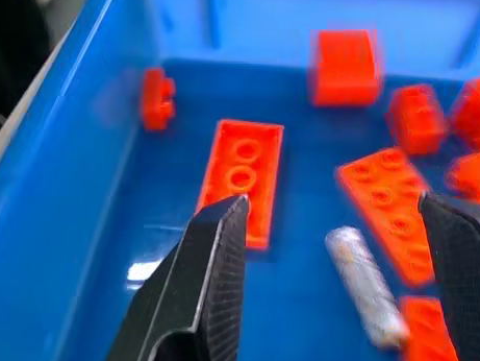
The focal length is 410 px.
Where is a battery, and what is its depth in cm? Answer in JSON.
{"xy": [384, 325], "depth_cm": 14.3}
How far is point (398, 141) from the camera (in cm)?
20.4
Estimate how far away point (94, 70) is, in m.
0.165
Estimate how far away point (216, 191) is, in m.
0.176
